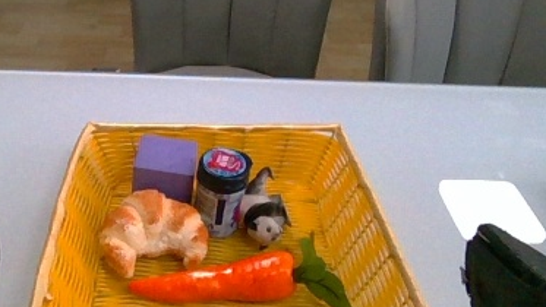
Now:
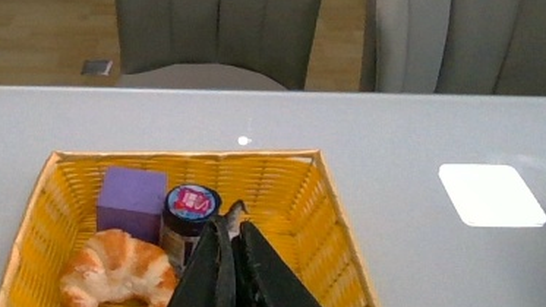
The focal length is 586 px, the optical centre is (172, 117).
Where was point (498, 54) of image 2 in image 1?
[501, 57]
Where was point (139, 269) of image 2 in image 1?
[175, 225]
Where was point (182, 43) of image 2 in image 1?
[194, 44]
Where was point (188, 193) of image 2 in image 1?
[220, 155]
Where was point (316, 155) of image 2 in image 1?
[337, 129]
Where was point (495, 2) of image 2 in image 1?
[498, 6]
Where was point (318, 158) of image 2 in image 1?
[338, 132]
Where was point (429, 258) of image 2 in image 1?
[444, 225]
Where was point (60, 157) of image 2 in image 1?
[95, 127]
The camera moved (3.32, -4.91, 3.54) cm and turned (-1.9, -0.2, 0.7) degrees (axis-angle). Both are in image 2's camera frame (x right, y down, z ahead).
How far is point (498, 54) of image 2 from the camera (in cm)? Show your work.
In image 1: (501, 57)
Lens distortion: small
Corrected for the turn = (501, 57) rotated by (1.9, 0.2, -0.7) degrees = (504, 33)
Shift in y = 33 − 54 = -21 px
Pixels from centre = 33 − 117 = -84 px
Depth = (focal length × move down − pixels from centre × move ahead) / shift = (586 × (-4.91) − (-84) × 3.54) / (-21) = (-2877.26 − (-297.36)) / (-21) = -2579.9 / (-21) = 122.9 cm
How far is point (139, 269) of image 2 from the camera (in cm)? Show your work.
In image 1: (175, 225)
Lens distortion: small
Corrected for the turn = (175, 225) rotated by (1.9, 0.2, -0.7) degrees = (178, 205)
Shift in y = 205 − 269 = -64 px
Pixels from centre = 205 − 117 = 88 px
Depth = (focal length × move down − pixels from centre × move ahead) / shift = (586 × (-4.91) − 88 × 3.54) / (-64) = (-2877.26 − 311.52) / (-64) = -3188.78 / (-64) = 49.8 cm
